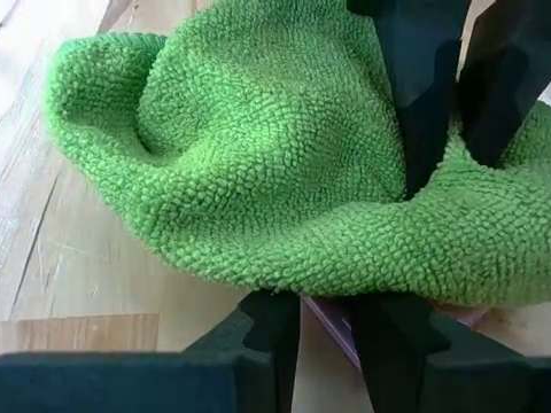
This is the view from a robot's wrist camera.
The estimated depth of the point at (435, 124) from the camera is 9.2 cm.
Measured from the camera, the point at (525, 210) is 8.1 cm away.
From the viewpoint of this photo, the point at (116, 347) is 9.1 cm away.
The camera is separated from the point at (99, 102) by 9.0 cm.
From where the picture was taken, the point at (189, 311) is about 9.8 cm away.
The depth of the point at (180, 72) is 8.8 cm.
